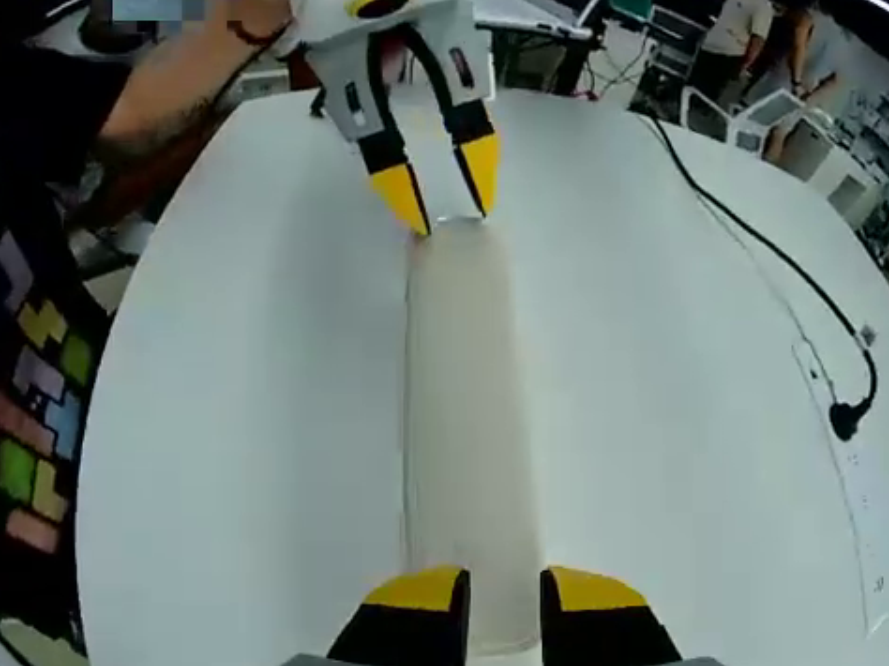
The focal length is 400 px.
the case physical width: 5.3 centimetres
